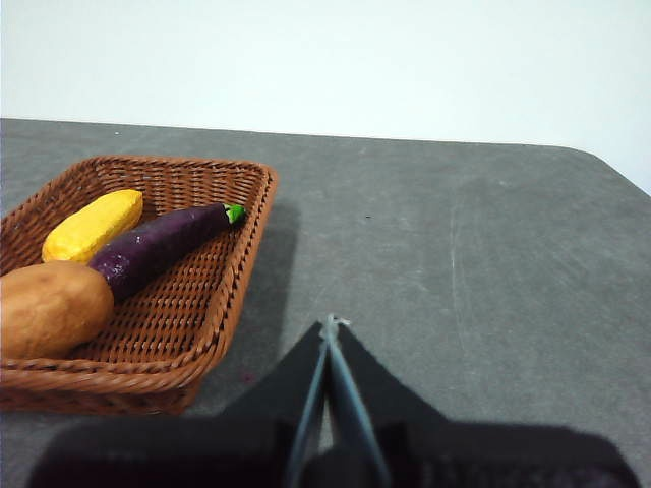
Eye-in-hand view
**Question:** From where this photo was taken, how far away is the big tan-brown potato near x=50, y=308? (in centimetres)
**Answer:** 25.8 centimetres.

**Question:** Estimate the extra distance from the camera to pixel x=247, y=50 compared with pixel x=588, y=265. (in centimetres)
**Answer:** 22.2 centimetres.

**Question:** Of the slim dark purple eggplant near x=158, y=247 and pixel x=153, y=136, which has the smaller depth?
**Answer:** The slim dark purple eggplant near x=158, y=247.

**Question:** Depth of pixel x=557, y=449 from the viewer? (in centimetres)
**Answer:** 5.4 centimetres.

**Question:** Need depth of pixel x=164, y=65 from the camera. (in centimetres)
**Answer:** 67.7 centimetres.

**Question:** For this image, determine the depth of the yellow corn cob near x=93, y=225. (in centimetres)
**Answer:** 35.7 centimetres.

